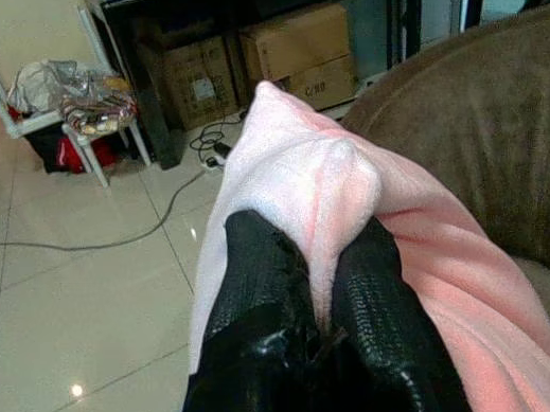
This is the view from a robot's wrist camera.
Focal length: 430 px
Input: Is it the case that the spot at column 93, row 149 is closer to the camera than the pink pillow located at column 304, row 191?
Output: no
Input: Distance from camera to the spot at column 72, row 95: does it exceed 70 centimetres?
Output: yes
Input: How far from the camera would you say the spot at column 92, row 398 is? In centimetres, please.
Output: 103 centimetres
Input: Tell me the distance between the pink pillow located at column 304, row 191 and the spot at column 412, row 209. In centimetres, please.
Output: 5 centimetres
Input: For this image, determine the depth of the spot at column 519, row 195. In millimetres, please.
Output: 596 millimetres
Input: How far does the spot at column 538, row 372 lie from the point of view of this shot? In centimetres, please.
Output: 10 centimetres
